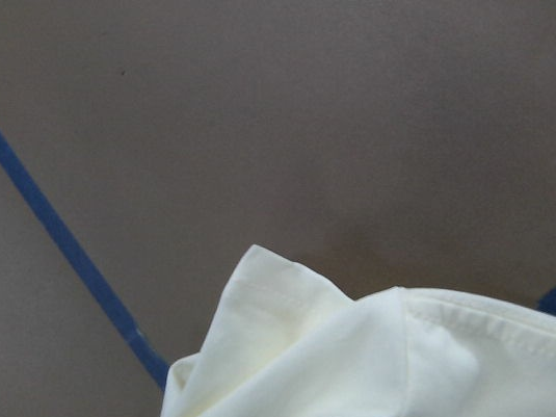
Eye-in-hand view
| Distance (the surface at (529, 58), the surface at (97, 365)) | 22.1 centimetres |
| the surface at (97, 365) distance to camera | 22.5 centimetres |
| the surface at (529, 58) camera distance | 16.6 centimetres |
| the surface at (253, 307) depth (from camera) | 18.1 centimetres |
| the surface at (534, 248) distance to camera | 16.5 centimetres |
